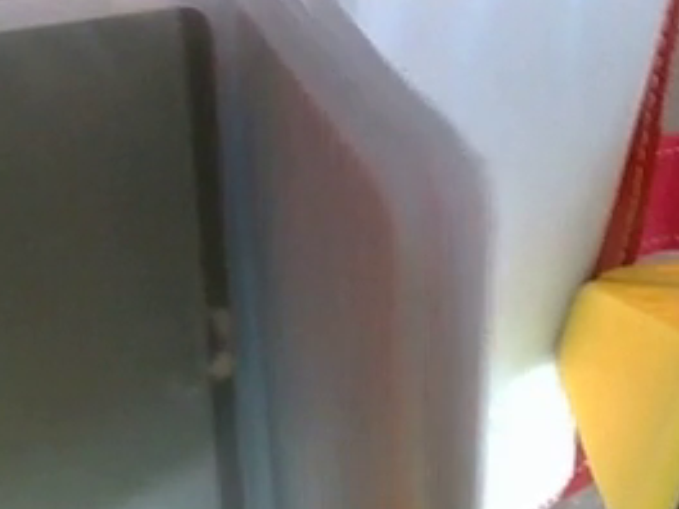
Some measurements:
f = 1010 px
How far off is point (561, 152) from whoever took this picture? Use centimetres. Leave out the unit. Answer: 13.9
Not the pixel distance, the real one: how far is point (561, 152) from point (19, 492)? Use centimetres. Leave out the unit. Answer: 8.1
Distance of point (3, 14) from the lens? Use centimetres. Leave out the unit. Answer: 9.3
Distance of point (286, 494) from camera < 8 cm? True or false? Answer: false
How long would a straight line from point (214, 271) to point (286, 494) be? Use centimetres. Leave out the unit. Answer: 2.7
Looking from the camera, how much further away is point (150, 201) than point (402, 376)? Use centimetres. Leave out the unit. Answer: 4.0
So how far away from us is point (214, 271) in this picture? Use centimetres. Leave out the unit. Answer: 11.7
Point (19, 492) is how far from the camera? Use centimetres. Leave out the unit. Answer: 11.1
